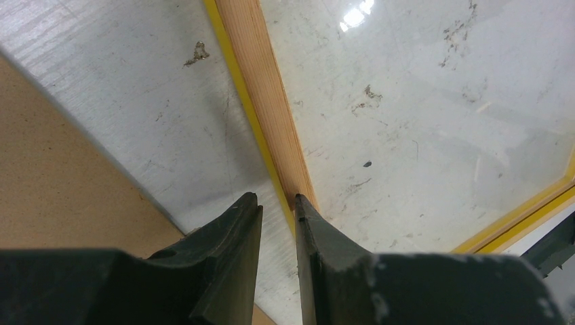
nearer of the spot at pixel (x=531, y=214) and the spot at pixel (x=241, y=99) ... spot at pixel (x=241, y=99)
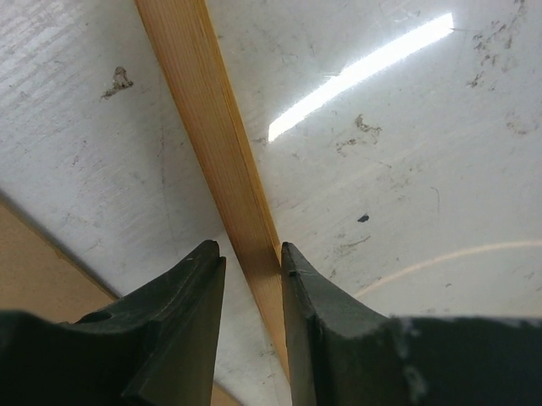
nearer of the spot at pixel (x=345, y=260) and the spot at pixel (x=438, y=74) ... spot at pixel (x=438, y=74)
